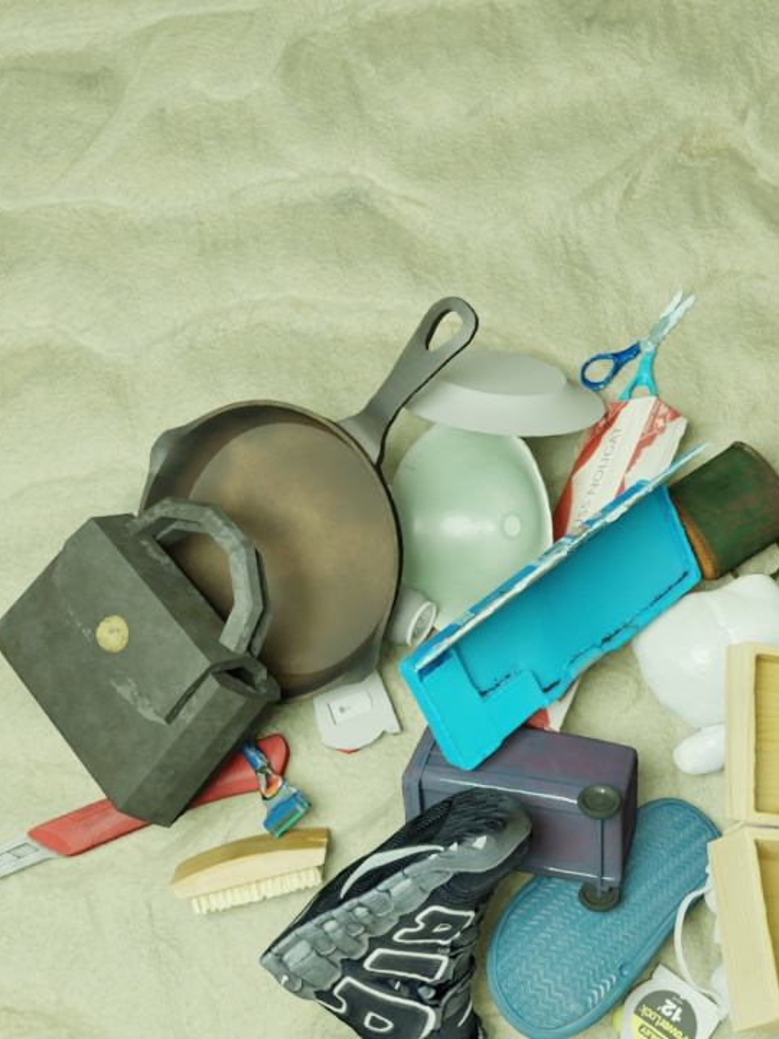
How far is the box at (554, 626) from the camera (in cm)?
92.0
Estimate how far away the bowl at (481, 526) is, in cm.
103.7
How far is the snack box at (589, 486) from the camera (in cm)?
102.9
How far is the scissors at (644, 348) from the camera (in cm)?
111.6
